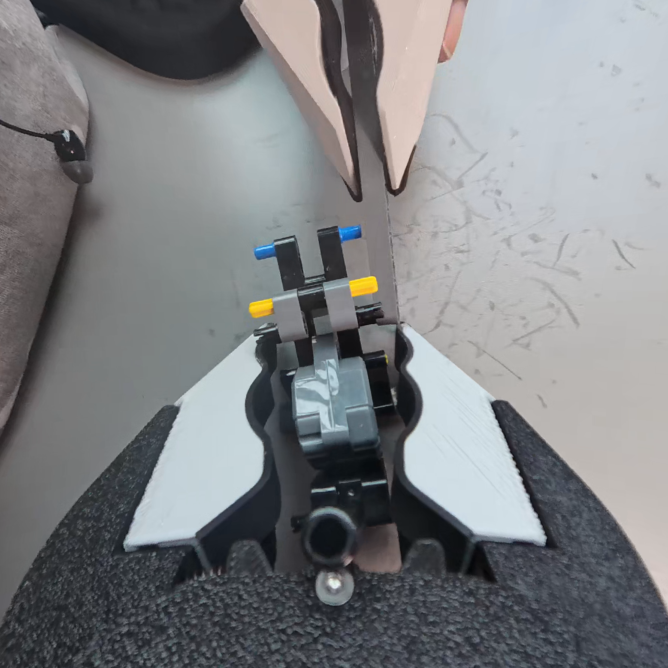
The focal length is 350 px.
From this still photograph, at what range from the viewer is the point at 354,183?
13.0 cm

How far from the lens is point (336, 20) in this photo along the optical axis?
133 millimetres

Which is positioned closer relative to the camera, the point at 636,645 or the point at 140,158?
the point at 636,645

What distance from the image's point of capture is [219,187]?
0.184 meters

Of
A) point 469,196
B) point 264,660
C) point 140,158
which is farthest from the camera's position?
point 140,158

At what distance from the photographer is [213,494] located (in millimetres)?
67

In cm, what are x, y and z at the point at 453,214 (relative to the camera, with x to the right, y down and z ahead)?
(5.6, -5.4, 16.4)

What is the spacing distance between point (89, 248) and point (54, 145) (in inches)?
1.80

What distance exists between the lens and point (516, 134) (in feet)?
0.548

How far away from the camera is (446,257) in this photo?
16.0 cm

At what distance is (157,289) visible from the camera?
0.177 meters

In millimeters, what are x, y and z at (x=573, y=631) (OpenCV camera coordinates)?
(35, 43, 46)

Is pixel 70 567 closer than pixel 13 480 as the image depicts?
Yes

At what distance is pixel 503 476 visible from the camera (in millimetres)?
70

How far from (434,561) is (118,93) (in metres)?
0.264

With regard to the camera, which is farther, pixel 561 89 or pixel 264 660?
pixel 561 89

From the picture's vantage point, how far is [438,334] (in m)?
0.153

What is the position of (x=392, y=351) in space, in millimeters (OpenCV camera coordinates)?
(26, 8, 152)

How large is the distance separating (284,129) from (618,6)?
166mm

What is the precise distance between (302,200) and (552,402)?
14.6cm

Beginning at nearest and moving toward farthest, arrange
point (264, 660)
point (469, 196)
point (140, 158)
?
point (264, 660)
point (469, 196)
point (140, 158)

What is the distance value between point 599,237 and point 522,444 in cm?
12.3

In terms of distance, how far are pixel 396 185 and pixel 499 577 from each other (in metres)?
0.115
